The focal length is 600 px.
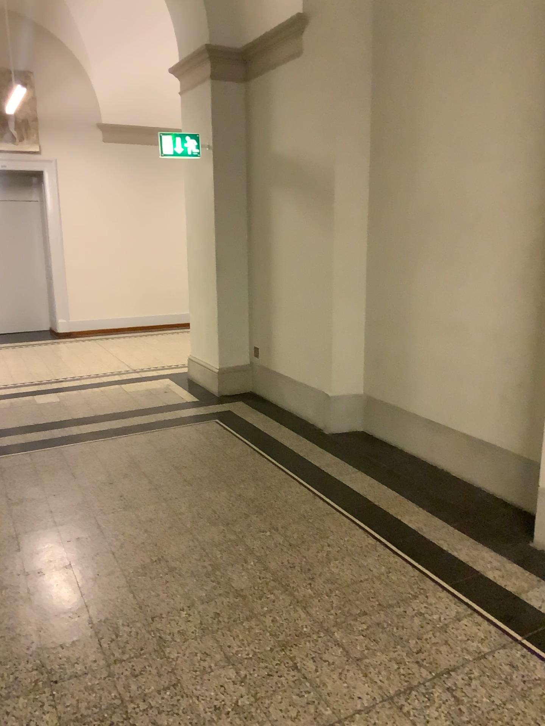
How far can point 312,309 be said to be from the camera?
464 centimetres

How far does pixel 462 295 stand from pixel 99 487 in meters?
2.47

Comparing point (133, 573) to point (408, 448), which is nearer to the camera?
point (133, 573)

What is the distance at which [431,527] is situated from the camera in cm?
314

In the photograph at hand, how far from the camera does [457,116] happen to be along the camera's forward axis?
3496 millimetres

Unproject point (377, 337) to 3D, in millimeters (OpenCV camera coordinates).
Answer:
(781, -129, 4438)

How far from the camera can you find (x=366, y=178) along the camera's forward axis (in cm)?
432

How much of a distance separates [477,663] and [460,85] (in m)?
2.97

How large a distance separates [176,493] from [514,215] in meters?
2.45

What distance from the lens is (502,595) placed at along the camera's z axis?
257 cm

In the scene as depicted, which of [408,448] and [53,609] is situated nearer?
[53,609]

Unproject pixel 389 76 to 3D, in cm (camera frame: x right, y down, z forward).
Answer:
(78, -185, 401)

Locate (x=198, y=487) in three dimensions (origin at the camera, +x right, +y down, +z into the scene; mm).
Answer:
(-440, 806, 3660)

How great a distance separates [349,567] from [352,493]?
0.80m

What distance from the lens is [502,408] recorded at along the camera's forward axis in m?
3.46

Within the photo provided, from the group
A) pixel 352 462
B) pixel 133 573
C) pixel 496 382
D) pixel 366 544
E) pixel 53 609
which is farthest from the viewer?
pixel 352 462

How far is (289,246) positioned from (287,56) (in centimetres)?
147

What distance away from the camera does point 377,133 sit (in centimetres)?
419

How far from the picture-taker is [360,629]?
236 centimetres

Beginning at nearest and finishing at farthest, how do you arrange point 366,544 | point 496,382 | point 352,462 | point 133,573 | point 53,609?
point 53,609
point 133,573
point 366,544
point 496,382
point 352,462

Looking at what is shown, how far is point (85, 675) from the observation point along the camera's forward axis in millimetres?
2131

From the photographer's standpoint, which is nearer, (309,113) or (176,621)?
(176,621)

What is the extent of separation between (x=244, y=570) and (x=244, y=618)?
0.35 meters
